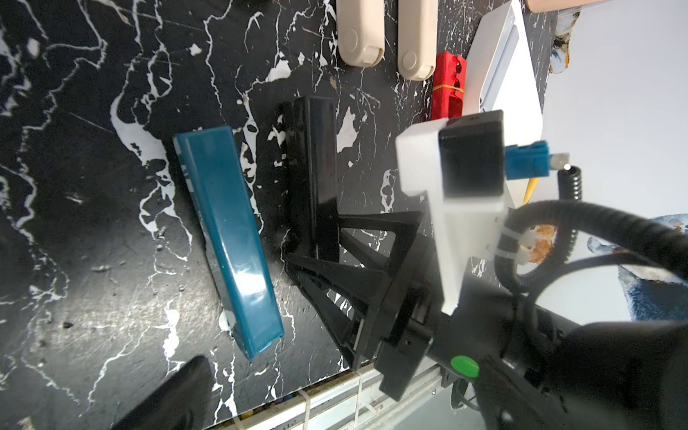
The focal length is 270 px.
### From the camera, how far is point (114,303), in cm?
Around 14.7 centimetres.

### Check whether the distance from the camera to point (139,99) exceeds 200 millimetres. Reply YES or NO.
NO.

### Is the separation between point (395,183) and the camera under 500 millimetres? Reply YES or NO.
YES.

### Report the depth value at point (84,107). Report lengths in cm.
Around 13.0 centimetres.

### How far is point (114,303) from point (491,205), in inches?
Around 7.6 inches.

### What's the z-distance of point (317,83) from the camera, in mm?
Around 217 millimetres.

